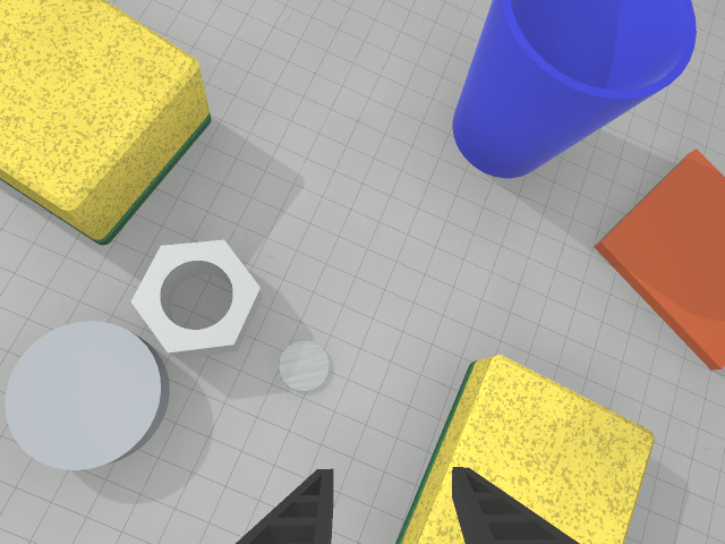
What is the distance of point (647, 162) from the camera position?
0.863 feet

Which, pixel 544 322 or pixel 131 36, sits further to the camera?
pixel 544 322

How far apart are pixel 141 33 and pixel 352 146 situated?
0.092 metres

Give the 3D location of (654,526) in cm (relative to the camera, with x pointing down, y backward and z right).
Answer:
(10.1, -22.1, 11.5)

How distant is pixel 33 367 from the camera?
0.186 metres

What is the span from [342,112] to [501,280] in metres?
0.101

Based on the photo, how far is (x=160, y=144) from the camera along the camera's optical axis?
206 mm

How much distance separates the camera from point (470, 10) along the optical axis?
0.270m

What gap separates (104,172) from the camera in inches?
7.22

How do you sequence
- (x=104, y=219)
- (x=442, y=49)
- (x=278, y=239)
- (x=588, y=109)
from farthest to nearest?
(x=442, y=49), (x=278, y=239), (x=104, y=219), (x=588, y=109)

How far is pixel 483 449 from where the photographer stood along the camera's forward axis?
0.190 m

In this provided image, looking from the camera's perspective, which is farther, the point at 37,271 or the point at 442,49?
the point at 442,49

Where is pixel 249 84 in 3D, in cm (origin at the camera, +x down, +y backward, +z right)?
(-8.2, -24.3, -4.9)

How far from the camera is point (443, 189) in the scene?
24.4cm

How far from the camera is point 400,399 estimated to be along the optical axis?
21.8cm

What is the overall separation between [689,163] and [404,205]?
137mm

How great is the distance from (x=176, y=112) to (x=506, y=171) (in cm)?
13.6
